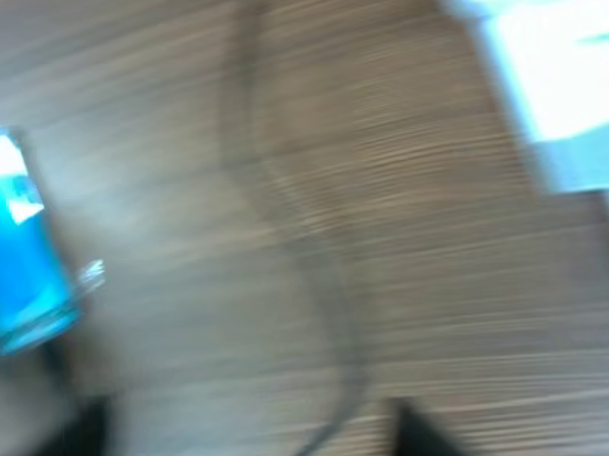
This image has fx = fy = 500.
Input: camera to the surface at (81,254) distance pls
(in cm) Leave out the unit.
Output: 32.0
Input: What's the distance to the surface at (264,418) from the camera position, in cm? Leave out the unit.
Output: 31.3
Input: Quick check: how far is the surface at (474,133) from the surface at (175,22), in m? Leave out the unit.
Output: 0.193
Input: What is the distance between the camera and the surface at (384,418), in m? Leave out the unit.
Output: 0.306
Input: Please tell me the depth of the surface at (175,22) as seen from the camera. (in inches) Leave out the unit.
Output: 12.1
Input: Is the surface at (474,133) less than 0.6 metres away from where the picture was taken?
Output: Yep
